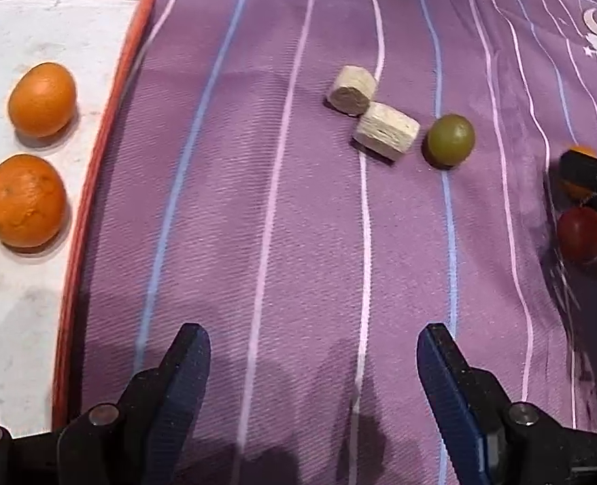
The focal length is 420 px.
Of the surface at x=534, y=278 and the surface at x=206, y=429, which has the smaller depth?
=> The surface at x=206, y=429.
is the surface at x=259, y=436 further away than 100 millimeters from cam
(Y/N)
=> Y.
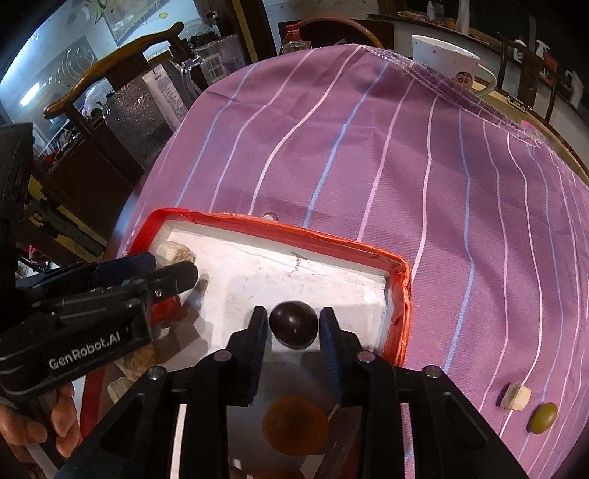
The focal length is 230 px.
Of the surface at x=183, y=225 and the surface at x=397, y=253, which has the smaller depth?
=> The surface at x=397, y=253.
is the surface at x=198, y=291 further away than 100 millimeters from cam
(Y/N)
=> Y.
